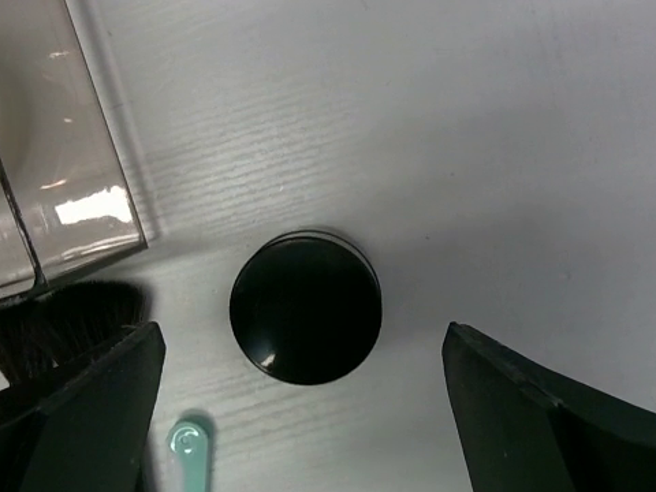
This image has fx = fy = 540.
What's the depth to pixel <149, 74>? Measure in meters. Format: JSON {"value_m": 0.180}
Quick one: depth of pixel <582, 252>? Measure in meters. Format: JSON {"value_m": 0.181}
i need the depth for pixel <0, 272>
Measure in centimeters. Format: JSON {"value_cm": 19.1}
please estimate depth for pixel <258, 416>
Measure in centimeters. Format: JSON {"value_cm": 19.3}
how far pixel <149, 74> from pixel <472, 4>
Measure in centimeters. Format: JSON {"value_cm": 10.8}
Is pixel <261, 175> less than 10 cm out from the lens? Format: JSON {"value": false}
